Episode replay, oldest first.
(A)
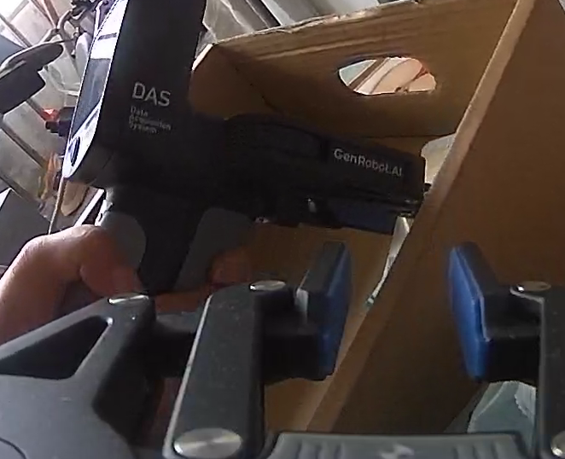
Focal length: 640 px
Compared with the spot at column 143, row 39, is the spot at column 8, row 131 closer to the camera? No.
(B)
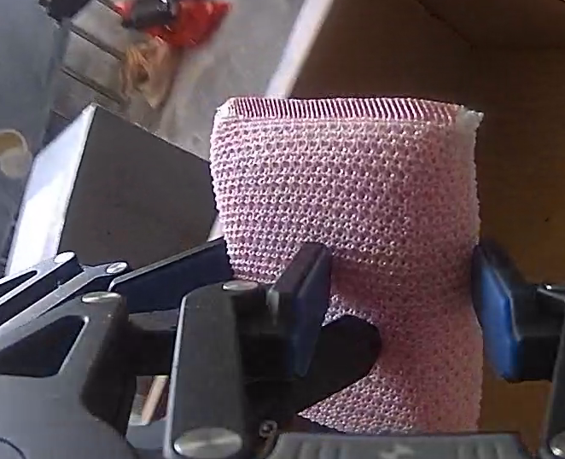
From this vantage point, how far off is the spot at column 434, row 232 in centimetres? 12.3
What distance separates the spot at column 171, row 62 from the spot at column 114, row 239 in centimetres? 98.4
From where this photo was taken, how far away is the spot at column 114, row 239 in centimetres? 130.1
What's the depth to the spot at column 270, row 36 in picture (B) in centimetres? 169.5
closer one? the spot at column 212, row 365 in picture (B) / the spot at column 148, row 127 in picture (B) spot at column 212, row 365 in picture (B)
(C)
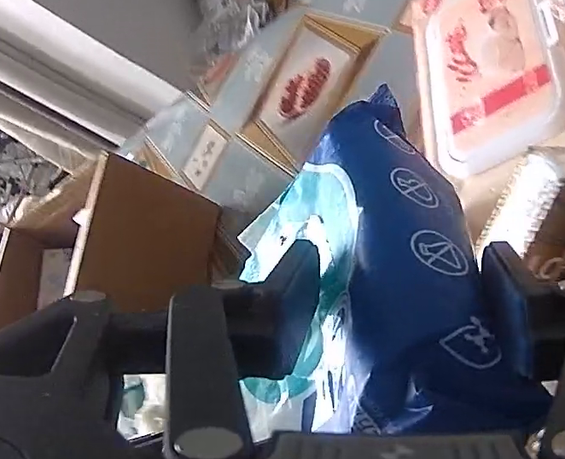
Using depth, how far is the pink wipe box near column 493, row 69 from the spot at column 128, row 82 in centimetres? 166.5
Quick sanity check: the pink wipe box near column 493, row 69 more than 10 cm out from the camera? Yes.
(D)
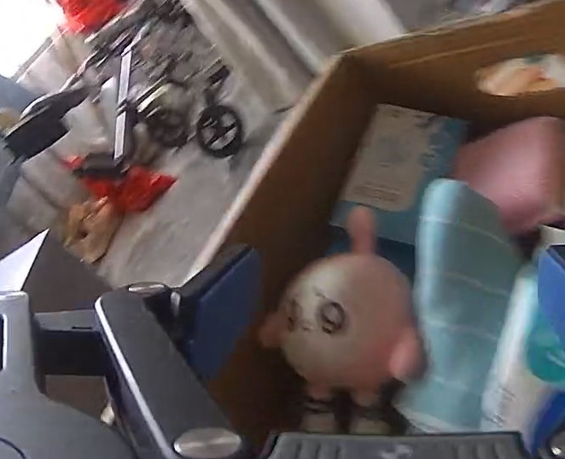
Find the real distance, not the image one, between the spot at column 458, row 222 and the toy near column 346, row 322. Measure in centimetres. 8.8
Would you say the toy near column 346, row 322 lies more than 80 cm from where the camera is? No.
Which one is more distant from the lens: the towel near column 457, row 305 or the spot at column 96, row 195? spot at column 96, row 195
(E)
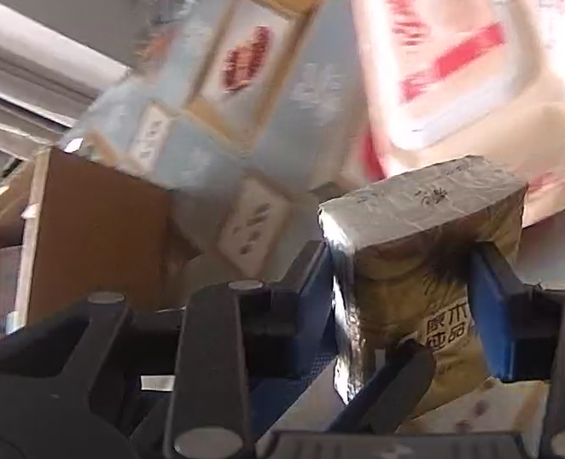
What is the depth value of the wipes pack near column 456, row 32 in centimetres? 26.2
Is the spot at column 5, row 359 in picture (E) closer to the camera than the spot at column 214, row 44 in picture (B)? Yes.
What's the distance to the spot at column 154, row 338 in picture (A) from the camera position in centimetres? 9.4
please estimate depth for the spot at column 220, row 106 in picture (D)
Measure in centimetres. 191.0
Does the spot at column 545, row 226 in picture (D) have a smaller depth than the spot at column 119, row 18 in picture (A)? No.
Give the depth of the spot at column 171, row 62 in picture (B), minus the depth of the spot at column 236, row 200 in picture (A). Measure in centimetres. 182.6
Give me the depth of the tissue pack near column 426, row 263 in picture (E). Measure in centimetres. 12.6
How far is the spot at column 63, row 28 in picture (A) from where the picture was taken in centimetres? 204.8
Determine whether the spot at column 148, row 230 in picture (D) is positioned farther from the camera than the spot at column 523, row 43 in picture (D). Yes.
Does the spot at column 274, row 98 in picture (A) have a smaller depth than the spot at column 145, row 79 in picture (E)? Yes.
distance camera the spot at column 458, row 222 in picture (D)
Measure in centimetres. 34.1
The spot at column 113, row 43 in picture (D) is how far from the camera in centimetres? 200.0
